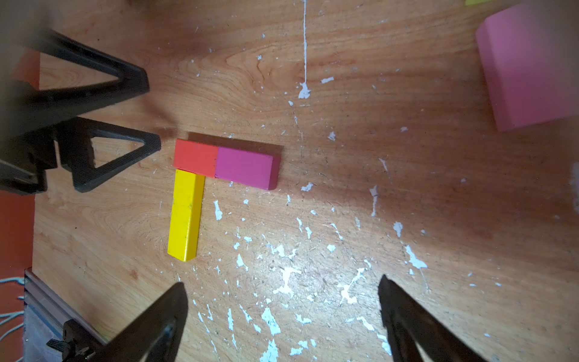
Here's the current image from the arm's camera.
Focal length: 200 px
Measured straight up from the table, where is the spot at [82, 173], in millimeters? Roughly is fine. 76 millimetres.
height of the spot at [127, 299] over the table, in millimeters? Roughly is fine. 0 millimetres.
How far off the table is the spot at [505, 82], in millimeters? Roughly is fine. 17 millimetres.
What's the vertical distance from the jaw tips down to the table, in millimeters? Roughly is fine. 83 millimetres.
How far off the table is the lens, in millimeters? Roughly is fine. 170 millimetres.
